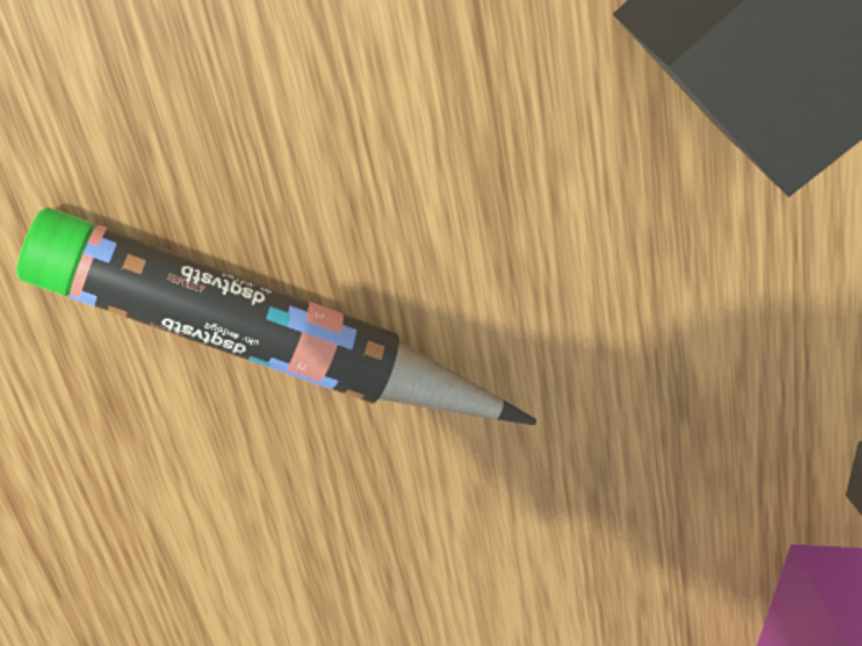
Gripper-view vertical move to the block @ (767, 22) - Up
left or right from the jaws to the marker @ (242, 318) - Left
left or right from the jaws to the spot at pixel (308, 416) - Left
gripper aim correction toward the spot at pixel (748, 71) - 5.4 cm to the right, then 3.8 cm up
the block @ (767, 22) side relative to gripper (left/right) - Right
TCP to the block @ (767, 22) along tool axis - 5.1 cm
